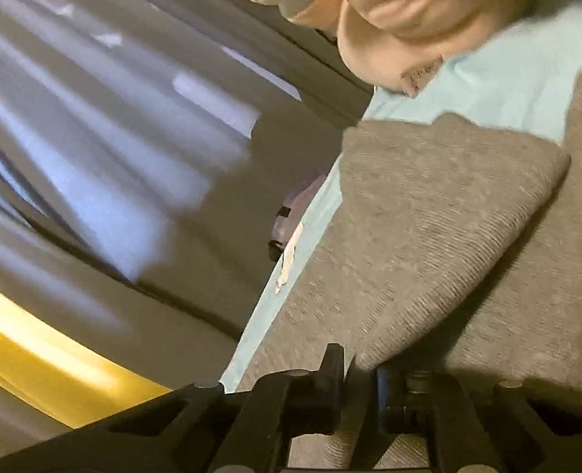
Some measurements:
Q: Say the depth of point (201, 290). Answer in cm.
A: 102.8
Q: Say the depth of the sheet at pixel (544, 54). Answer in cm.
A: 18.3
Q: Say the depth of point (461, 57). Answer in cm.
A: 25.2
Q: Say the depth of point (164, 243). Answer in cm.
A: 101.0
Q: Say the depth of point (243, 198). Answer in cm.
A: 109.5
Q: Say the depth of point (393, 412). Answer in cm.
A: 8.3
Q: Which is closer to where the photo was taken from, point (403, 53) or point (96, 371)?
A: point (403, 53)
